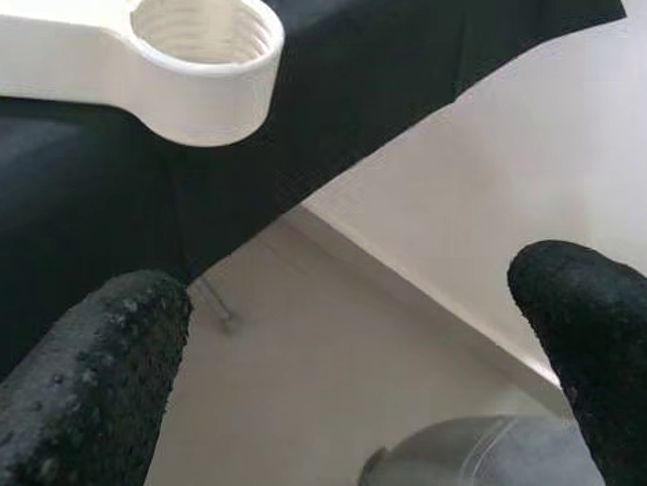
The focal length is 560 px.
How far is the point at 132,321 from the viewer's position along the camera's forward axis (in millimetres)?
79

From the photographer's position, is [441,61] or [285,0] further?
[441,61]

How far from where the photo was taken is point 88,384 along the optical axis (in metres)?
0.07

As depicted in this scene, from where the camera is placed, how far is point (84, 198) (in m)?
0.23

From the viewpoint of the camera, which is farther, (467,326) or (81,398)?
(467,326)

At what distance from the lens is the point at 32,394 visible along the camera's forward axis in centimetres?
6.2

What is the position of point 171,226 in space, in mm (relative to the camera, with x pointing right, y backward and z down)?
(-75, -275, -8)

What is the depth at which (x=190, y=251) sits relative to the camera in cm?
30.0

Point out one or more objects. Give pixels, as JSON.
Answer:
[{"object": "socket", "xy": [204, 43]}]

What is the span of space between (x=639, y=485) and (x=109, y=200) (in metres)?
0.21

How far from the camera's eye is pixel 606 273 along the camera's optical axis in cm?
8.2

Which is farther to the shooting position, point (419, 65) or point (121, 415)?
point (419, 65)

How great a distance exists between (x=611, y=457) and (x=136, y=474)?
2.58 inches

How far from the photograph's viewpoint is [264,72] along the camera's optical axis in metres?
0.22

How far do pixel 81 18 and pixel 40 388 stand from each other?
0.17 m

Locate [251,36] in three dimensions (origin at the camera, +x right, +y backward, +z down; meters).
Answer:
(-0.027, -0.210, -0.079)

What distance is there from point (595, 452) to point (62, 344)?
76 mm

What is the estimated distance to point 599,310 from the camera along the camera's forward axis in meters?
0.08
